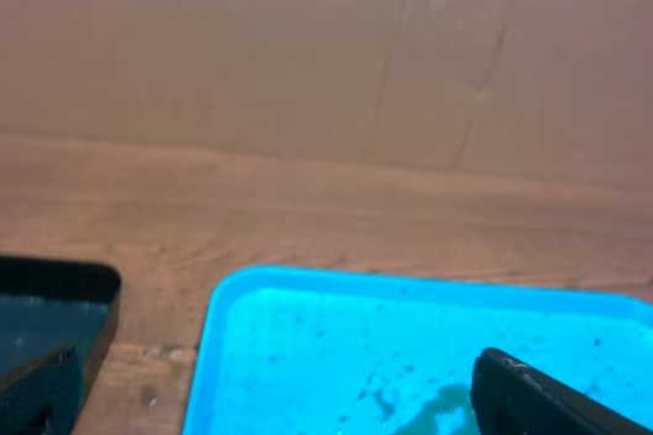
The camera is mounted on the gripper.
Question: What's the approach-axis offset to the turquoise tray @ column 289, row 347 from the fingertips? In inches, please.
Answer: approximately 6.1 inches

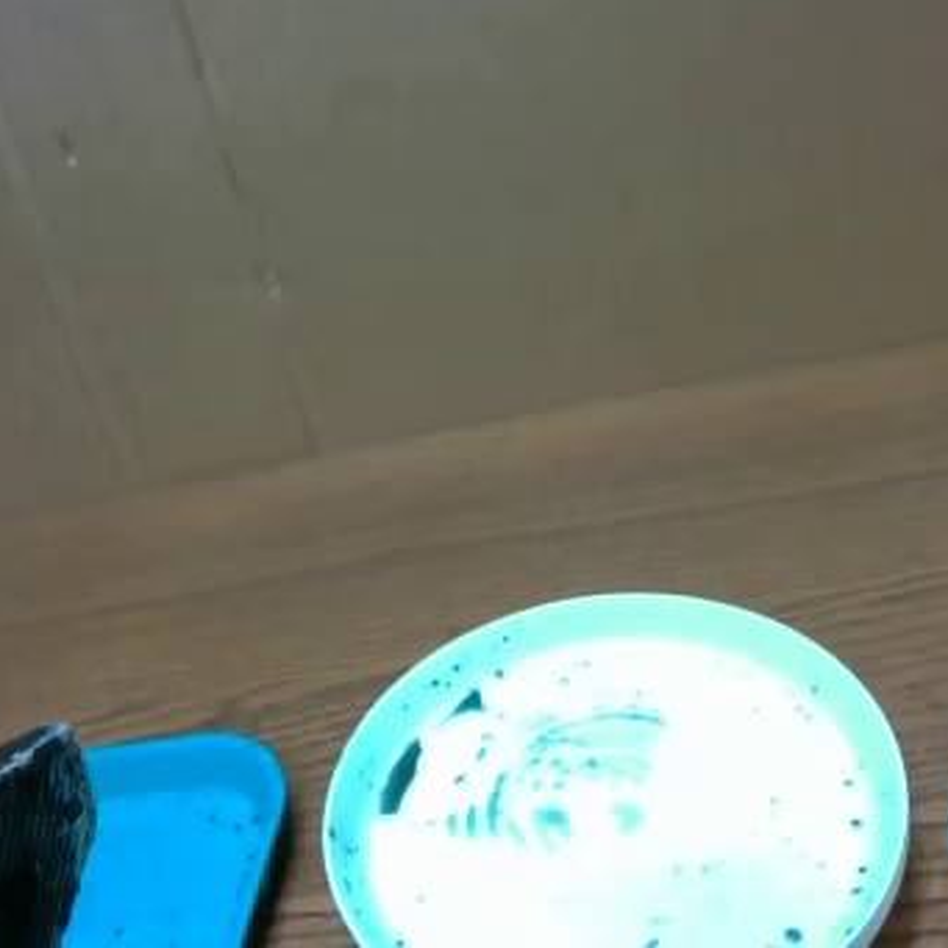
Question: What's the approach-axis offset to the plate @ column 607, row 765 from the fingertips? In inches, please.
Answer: approximately 6.8 inches

